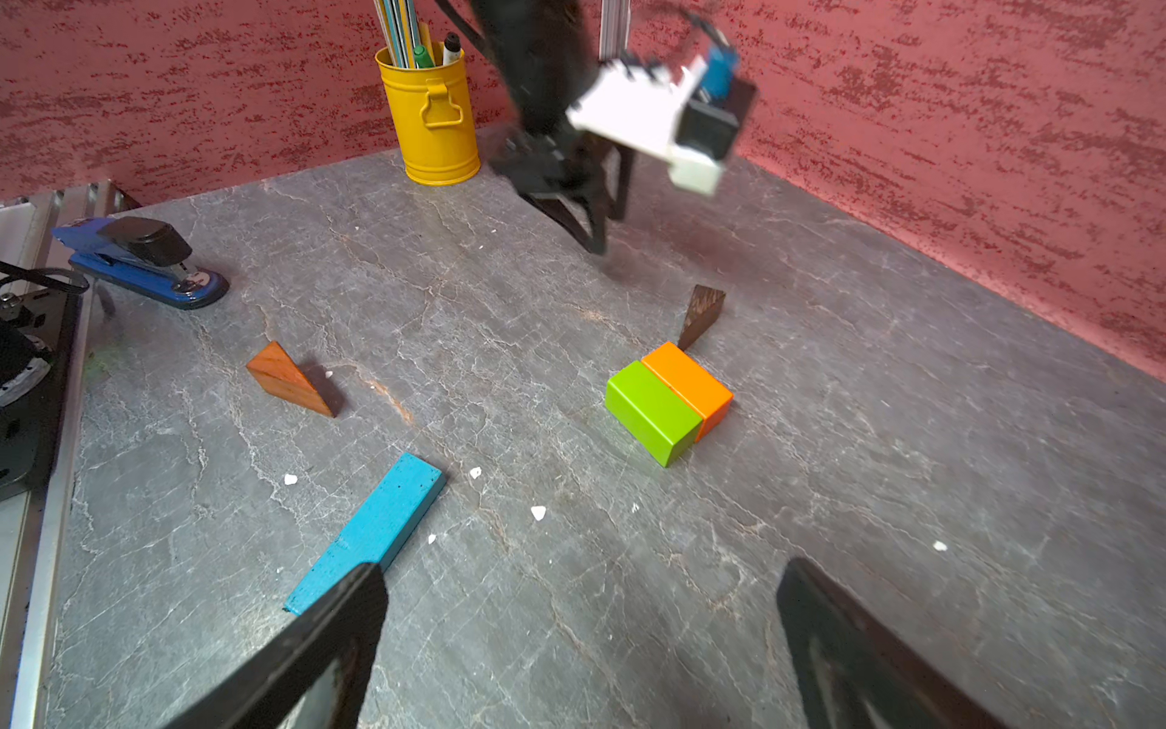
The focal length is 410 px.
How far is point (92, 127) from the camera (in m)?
0.450
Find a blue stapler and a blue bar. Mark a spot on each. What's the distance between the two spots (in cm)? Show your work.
Blue stapler: at (138, 261), depth ≈ 34.3 cm
Blue bar: at (371, 533), depth ≈ 22.6 cm
Offset in the image plane ≈ 30.4 cm
Depth offset = 34.3 - 22.6 = 11.7 cm
Straight-line distance = √(offset in the image plane² + depth offset²) = √(30.4² + 11.7²) = 32.6 cm
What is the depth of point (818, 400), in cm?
31.0
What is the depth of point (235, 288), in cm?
37.0
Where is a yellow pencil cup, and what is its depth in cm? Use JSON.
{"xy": [435, 119], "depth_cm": 44.4}
